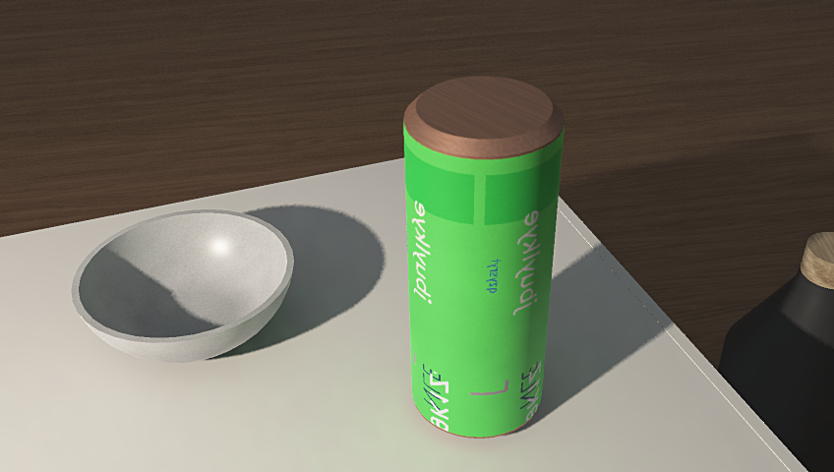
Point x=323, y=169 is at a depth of 1.157 metres.
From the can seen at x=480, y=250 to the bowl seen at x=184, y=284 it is 0.189 metres.
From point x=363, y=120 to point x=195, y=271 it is 0.843 metres.
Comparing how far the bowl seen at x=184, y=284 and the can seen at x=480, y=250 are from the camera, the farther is the bowl.
